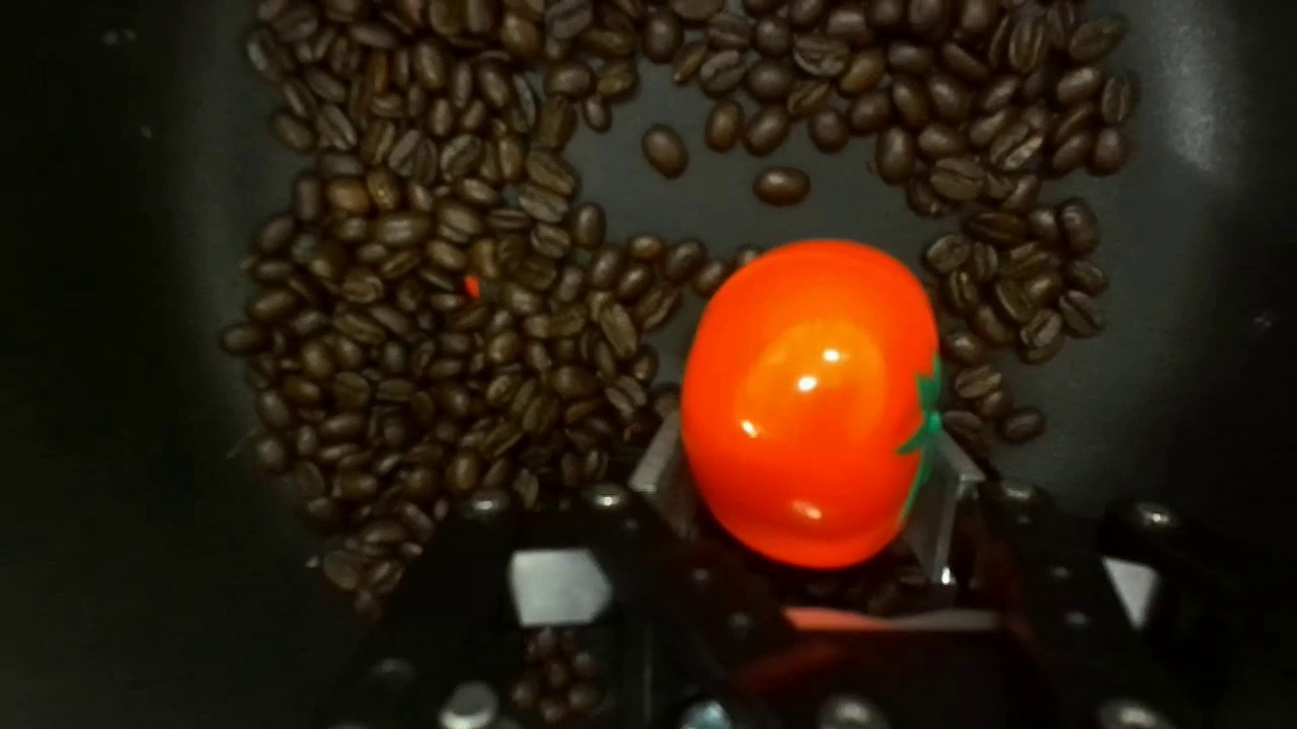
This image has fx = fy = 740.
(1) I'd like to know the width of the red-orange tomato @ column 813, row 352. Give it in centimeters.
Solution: 4.3 cm.
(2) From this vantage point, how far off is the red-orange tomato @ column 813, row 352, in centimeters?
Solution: 12.6 cm.
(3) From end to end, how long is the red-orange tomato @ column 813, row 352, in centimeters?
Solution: 6.2 cm.
